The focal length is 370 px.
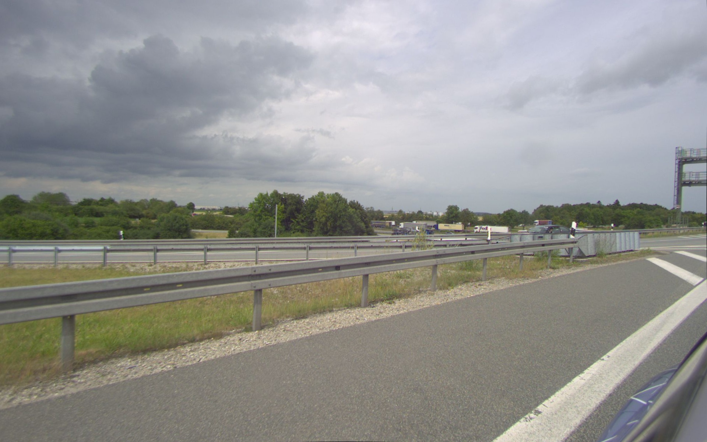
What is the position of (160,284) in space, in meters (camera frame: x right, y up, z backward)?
(-5.34, -1.84, -10.38)

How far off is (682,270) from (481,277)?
241 inches

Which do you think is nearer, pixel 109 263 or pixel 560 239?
pixel 560 239

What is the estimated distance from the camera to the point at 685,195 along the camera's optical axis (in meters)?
48.1

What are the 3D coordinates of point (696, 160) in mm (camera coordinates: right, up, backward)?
(45103, 7086, -47402)

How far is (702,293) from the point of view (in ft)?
23.7

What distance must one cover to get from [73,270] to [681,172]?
211 feet

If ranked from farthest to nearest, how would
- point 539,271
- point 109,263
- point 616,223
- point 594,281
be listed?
point 616,223, point 109,263, point 539,271, point 594,281

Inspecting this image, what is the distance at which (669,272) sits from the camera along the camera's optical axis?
9.95 metres

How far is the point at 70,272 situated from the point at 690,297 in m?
17.3

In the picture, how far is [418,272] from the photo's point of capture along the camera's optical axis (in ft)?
35.1

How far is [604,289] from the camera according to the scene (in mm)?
7492

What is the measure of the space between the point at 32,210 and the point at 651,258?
291ft

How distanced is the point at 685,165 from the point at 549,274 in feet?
182

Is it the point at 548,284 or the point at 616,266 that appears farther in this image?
the point at 616,266

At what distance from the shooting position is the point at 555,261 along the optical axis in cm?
1144

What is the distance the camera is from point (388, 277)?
31.9 feet

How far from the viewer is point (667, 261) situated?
41.5 feet

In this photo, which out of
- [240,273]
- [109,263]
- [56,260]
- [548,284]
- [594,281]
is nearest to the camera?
[548,284]

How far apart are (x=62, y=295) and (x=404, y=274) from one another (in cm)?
820

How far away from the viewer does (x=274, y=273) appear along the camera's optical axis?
42.2 feet

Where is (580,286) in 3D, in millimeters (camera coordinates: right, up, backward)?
(4921, -1421, -7769)

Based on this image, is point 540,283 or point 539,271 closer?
point 540,283
